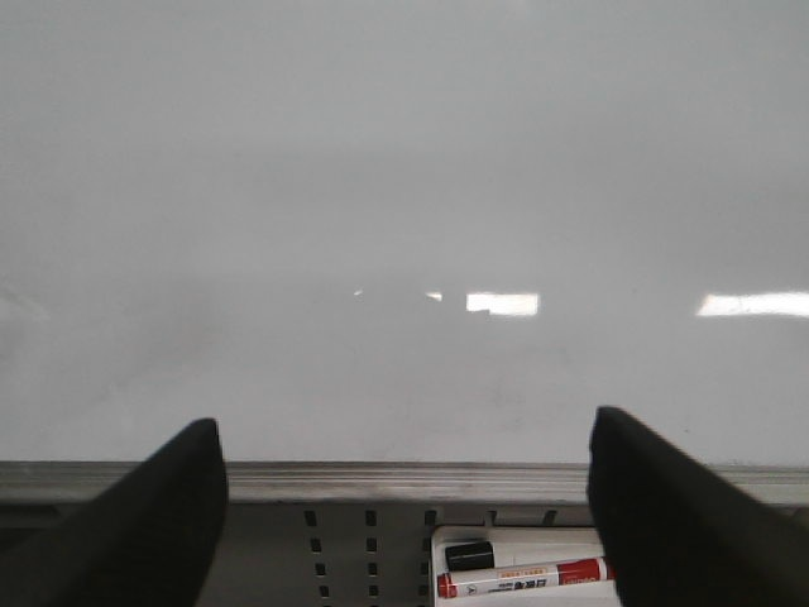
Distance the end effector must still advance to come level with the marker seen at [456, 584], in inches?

Around 8.1 in forward.

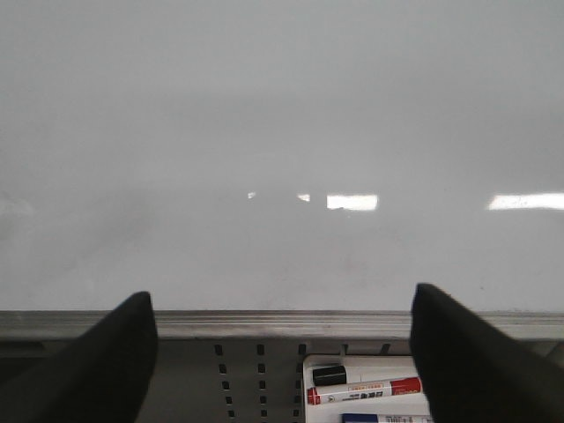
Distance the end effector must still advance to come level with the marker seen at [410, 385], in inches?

Around 8.6 in forward.

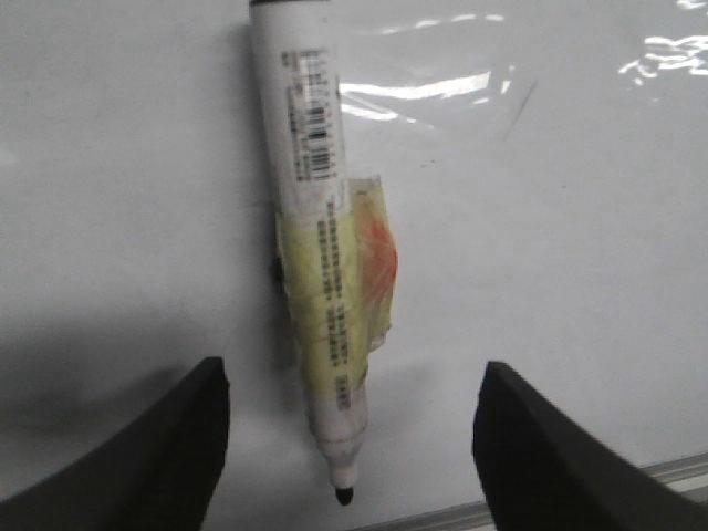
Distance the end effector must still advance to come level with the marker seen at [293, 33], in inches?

Around 0.4 in forward.

